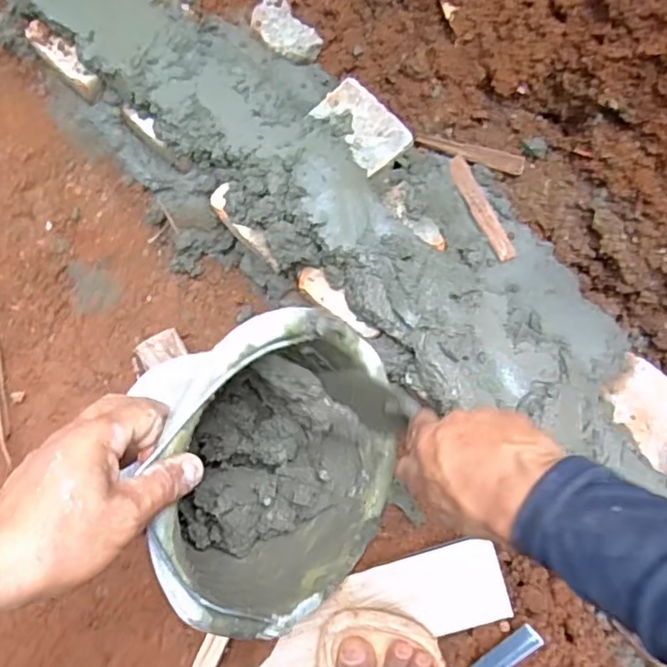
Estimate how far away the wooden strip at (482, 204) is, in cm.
64.2
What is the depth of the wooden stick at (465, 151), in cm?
65.6
